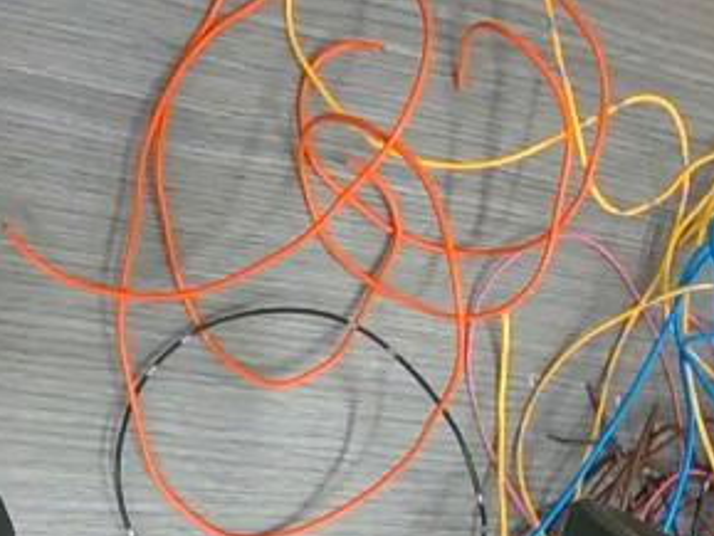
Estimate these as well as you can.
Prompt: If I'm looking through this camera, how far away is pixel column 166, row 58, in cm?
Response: about 25.8 centimeters

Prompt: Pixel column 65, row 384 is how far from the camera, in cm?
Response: about 25.5 centimeters

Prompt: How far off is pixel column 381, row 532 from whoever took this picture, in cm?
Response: about 29.5 centimeters

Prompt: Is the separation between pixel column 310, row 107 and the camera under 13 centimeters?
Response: no

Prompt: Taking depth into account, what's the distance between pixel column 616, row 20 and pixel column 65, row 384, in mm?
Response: about 194 millimeters

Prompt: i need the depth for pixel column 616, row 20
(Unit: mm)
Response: about 306 millimeters

